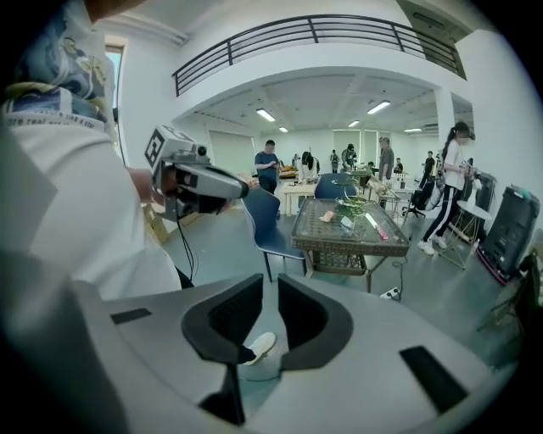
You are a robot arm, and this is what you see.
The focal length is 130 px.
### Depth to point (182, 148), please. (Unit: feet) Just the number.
0.6

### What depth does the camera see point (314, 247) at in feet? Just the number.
2.0

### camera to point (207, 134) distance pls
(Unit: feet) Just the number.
11.0

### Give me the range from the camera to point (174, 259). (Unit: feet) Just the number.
5.2

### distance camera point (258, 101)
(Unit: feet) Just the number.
9.1

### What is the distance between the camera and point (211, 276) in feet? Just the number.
4.3

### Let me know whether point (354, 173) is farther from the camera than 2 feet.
Yes

